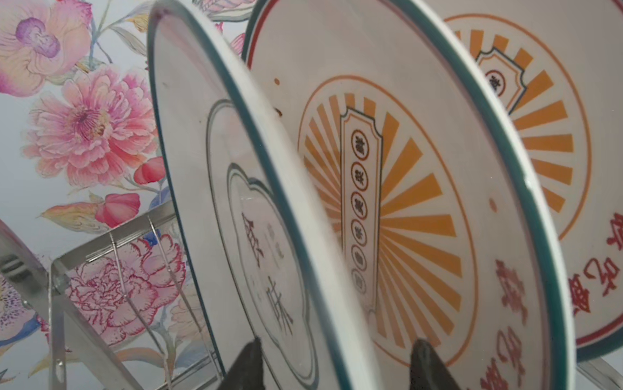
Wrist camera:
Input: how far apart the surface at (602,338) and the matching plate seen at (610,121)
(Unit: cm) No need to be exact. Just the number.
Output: 8
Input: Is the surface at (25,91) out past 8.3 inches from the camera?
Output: yes
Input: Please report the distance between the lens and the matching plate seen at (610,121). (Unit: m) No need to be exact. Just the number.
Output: 0.12
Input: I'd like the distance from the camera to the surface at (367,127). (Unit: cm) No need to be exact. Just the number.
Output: 14
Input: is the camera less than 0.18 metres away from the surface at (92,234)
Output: no
